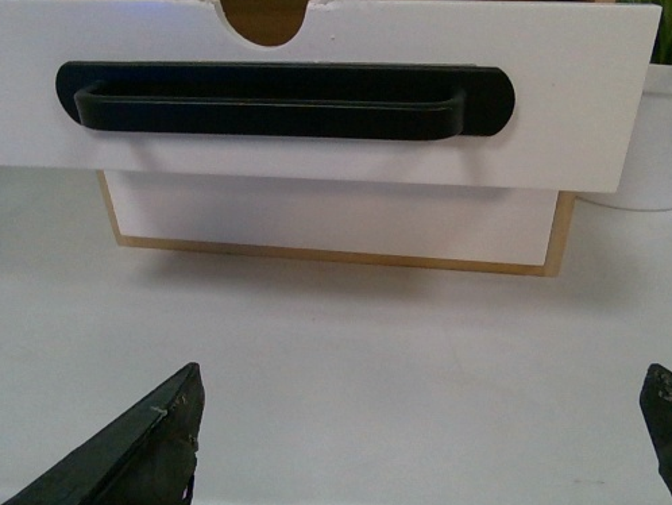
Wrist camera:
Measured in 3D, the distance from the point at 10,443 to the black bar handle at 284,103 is 222 millimeters.
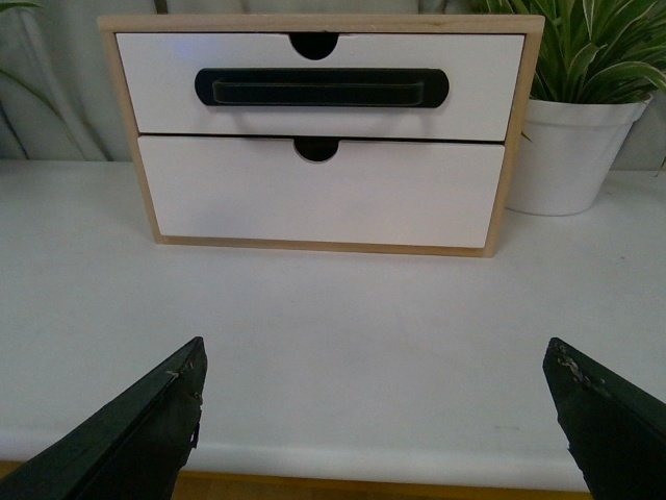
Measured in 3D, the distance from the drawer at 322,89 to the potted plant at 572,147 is 290 millimeters.
